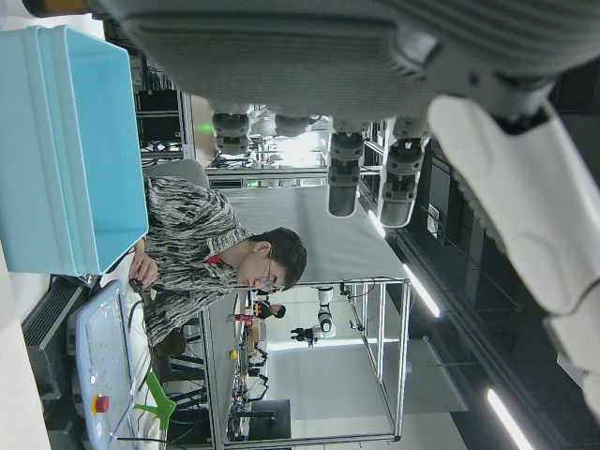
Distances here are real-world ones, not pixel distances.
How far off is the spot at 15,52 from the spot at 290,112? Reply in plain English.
Going straight from the spot at 290,112 to the spot at 15,52 covers 0.57 metres.
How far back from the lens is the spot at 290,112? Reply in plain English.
The spot at 290,112 lies at roughly 0.10 metres from the camera.
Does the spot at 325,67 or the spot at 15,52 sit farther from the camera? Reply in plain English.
Between the spot at 325,67 and the spot at 15,52, the more distant from the lens is the spot at 15,52.
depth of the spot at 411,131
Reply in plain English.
Relative to the camera, the spot at 411,131 sits at a depth of 0.18 metres.
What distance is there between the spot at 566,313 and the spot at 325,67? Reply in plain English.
The segment joining the spot at 566,313 and the spot at 325,67 has a length of 0.07 metres.
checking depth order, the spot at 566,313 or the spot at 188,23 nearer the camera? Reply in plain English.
Comparing the spot at 566,313 and the spot at 188,23, the smaller distance from the camera belongs to the spot at 188,23.
